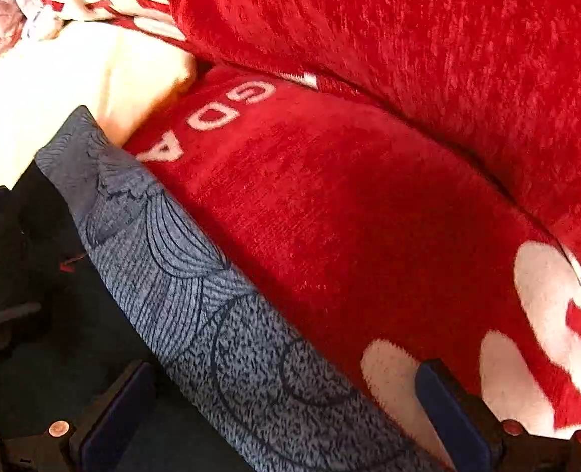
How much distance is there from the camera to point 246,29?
0.550 feet

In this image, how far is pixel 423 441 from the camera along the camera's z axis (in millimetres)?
87

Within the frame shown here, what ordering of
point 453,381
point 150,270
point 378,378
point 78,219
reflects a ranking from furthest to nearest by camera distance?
point 78,219, point 150,270, point 378,378, point 453,381

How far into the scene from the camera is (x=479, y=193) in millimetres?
138

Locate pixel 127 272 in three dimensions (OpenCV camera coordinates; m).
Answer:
(-0.073, 0.015, 0.123)

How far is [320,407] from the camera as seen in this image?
89 millimetres

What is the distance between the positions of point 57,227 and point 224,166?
0.353 feet

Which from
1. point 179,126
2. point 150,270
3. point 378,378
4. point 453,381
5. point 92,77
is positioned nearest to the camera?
point 453,381

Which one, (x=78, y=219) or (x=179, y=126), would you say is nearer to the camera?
(x=78, y=219)

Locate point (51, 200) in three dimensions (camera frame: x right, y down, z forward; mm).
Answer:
(-156, -29, 158)

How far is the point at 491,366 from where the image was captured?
0.10 meters

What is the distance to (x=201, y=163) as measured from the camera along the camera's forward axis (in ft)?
0.55

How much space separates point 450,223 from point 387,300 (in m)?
0.05

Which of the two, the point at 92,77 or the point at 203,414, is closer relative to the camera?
the point at 203,414

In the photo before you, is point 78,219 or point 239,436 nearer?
point 239,436

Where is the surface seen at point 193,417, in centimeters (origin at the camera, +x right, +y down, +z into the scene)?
(-3.5, 6.4, 9.2)

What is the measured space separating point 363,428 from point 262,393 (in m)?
0.04

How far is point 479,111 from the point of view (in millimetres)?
101

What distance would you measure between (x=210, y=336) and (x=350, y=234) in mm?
73

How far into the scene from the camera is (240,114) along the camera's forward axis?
7.40 inches

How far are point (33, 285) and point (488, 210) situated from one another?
0.22m

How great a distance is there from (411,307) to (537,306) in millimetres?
67

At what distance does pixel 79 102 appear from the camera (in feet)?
0.75
